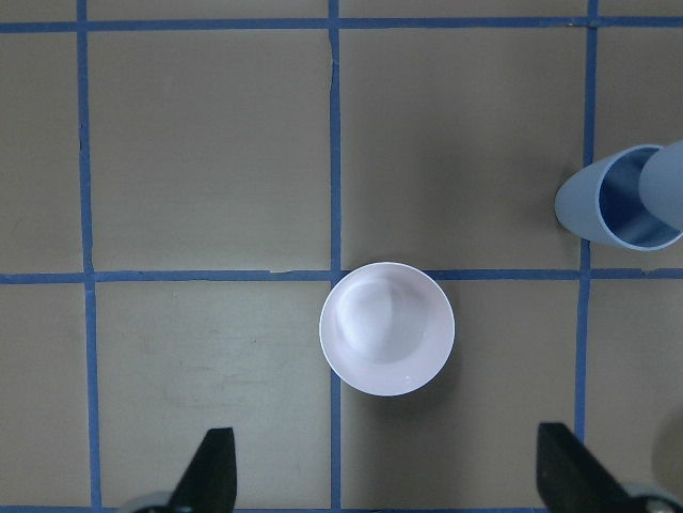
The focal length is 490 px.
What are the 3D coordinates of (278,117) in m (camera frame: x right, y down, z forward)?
(-0.063, -0.135, 0.472)

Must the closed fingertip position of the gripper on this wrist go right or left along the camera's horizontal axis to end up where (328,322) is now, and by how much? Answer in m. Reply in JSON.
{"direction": "left", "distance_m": 0.027}

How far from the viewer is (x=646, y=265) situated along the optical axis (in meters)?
0.476

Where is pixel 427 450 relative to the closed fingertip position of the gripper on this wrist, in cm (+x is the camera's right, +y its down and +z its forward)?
(7.0, 13.2, 32.8)

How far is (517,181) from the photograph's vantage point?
0.473 metres

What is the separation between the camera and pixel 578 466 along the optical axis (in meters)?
0.120

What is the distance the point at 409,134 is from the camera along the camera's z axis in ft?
1.548

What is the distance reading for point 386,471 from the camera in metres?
0.490

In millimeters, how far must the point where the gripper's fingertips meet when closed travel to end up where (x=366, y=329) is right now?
321

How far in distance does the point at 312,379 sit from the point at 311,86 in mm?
283

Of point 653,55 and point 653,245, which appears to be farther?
point 653,55

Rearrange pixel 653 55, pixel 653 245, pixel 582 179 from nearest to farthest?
pixel 653 245
pixel 582 179
pixel 653 55

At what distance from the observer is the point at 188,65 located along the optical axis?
470 mm

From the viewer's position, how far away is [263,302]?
0.482m

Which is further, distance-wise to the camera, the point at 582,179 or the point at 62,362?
the point at 62,362

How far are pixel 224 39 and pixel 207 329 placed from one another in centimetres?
27.8

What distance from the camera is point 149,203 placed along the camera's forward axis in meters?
0.478

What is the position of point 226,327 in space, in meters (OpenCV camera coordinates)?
(-0.115, 0.067, 0.484)

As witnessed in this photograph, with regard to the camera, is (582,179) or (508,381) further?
(508,381)

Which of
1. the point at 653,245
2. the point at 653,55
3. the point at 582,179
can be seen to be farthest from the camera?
the point at 653,55

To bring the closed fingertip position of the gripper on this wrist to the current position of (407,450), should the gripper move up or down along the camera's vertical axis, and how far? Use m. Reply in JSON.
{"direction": "down", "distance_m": 0.132}

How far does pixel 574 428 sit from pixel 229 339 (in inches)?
13.75

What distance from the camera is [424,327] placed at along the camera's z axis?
0.470 metres

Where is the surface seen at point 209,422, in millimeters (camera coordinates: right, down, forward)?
(-133, 162, 489)

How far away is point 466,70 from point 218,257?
29.7cm

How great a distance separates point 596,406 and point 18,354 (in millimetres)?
570

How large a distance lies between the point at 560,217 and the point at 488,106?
0.125 m
